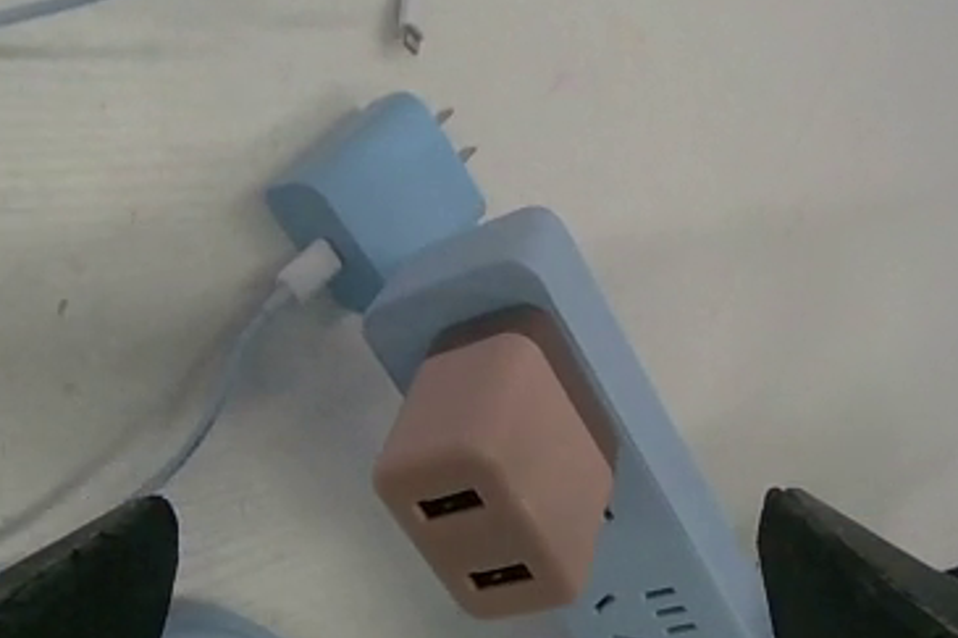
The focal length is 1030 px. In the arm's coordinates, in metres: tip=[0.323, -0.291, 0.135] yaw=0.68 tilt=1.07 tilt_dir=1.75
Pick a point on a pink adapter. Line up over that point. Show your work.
Pink adapter: pixel (489, 476)
Where the gripper would land: (136, 455)
Gap right in the picture ~ 0.014 m
Gap up in the picture ~ 0.003 m
Picture right, in the arm's axes = (cos(yaw), sin(yaw)) = (cos(0.68), sin(0.68)) = (0.778, 0.629)
Picture up, in the arm's axes = (-sin(yaw), cos(yaw)) = (-0.629, 0.778)
Move = gap right * picture right + gap up * picture up = 0.014 * (0.778, 0.629) + 0.003 * (-0.629, 0.778) = (0.009, 0.011) m
New position = tip + move = (0.323, -0.291) + (0.009, 0.011) = (0.332, -0.280) m
Length of the move = sqrt(0.009**2 + 0.011**2) = 0.014 m
Lined up to begin with (within 0.02 m)? 0.014 < 0.02, so yes
